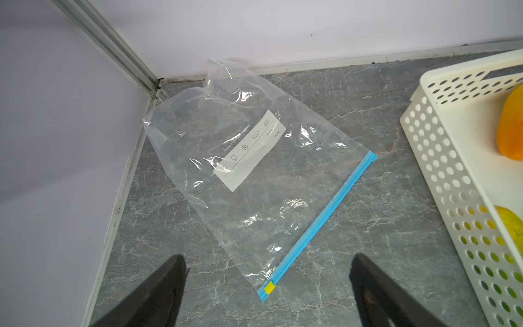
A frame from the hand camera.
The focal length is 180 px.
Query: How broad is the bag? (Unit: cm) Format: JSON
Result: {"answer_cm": 26.6}
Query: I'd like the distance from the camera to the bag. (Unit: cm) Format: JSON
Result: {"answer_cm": 32.4}
